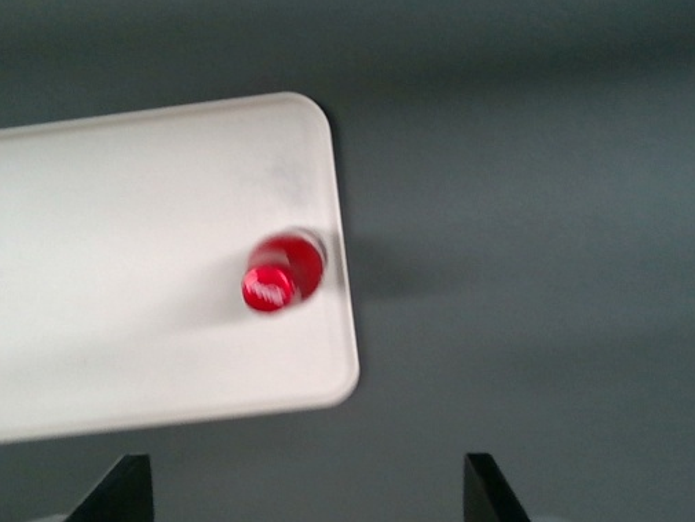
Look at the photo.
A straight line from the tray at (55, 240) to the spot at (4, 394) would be 6.0 inches long.
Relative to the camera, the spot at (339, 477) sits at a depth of 19.0 inches.
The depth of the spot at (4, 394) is 18.3 inches.
